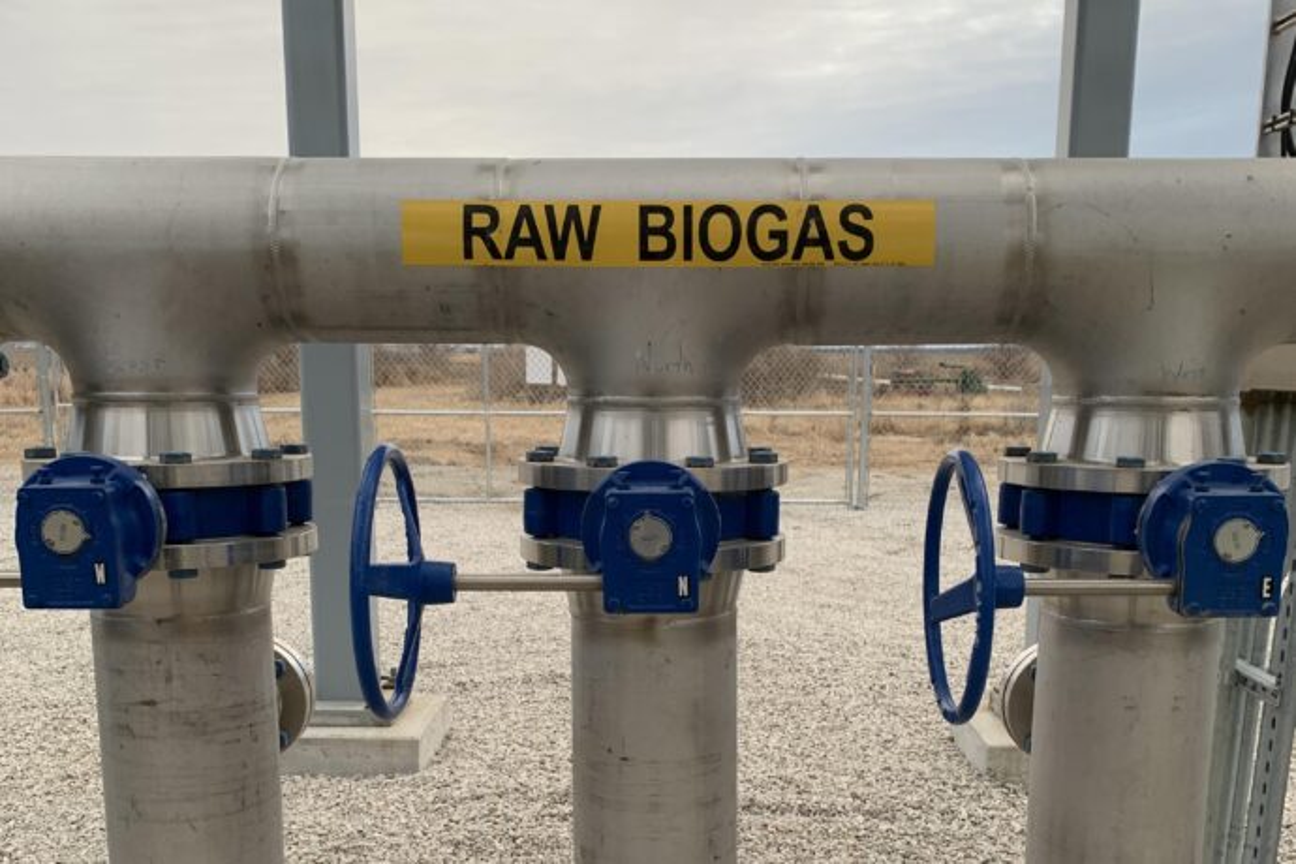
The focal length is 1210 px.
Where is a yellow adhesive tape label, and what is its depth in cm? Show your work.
Location: (667, 233)
Edge pixels: (404, 233), (934, 233)
Size in pixels = 934 − 404 = 530 px
True size ≈ 70.3 cm
Depth = focal length × true size / size in pixels = 1210 × 70.3 / 530 = 160.5 cm
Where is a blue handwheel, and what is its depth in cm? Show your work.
Location: (966, 592)
Edge pixels: (964, 451), (964, 722)
Size in pixels = 722 − 451 = 271 px
True size ≈ 33.5 cm
Depth = focal length × true size / size in pixels = 1210 × 33.5 / 271 = 149.6 cm
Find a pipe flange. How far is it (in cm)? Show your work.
Location: (1109, 474)
Edge pixels: (1000, 474), (1289, 474)
Size in pixels = 1289 − 1000 = 289 px
True size ≈ 38.8 cm
Depth = focal length × true size / size in pixels = 1210 × 38.8 / 289 = 162.4 cm
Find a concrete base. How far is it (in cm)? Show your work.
Location: (372, 744)
Edge pixels: (280, 765), (449, 725)
Size in pixels = √((449 − 280)² + (765 − 725)²) = 174 px
True size ≈ 46.0 cm
Depth = focal length × true size / size in pixels = 1210 × 46.0 / 174 = 319.9 cm
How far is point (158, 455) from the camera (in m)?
1.629
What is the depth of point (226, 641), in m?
1.722
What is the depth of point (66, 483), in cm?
153.2
